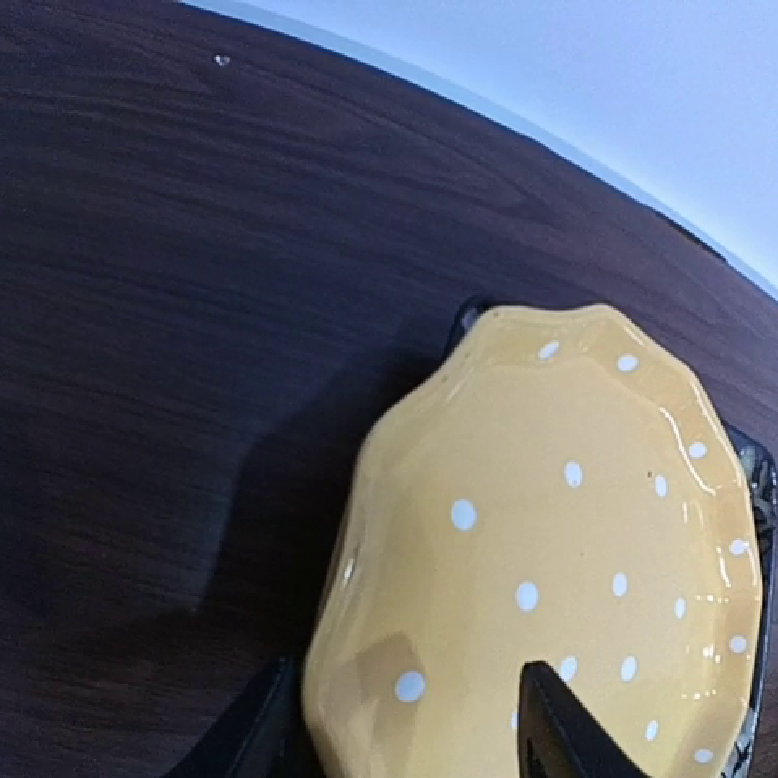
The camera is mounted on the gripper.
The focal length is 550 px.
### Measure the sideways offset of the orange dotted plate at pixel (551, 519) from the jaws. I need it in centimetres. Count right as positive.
4.3

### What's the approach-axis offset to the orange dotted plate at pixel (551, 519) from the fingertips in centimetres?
6.8

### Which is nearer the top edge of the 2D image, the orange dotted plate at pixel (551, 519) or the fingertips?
the orange dotted plate at pixel (551, 519)

